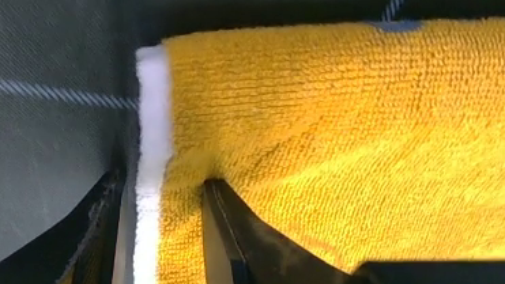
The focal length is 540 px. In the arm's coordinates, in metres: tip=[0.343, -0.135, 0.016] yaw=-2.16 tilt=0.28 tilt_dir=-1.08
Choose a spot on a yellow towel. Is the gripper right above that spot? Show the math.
Yellow towel: pixel (438, 140)
Going straight down, the gripper lands at: (163, 187)
Error right in the picture: about 0.072 m
Error up in the picture: about 0.016 m
Picture right, in the arm's axes = (cos(yaw), sin(yaw)) = (cos(-2.16), sin(-2.16)) = (-0.556, -0.831)
Picture up, in the arm's axes = (-sin(yaw), cos(yaw)) = (0.831, -0.556)
Move = error right * picture right + error up * picture up = 0.072 * (-0.556, -0.831) + 0.016 * (0.831, -0.556) = (-0.027, -0.069) m
Target = tip + move = (0.343, -0.135) + (-0.027, -0.069) = (0.316, -0.204) m
Length of the move = sqrt((-0.027)^2 + (-0.069)^2) = 0.074 m
Lined up (within 0.02 m)? 0.074 >= 0.02, so no
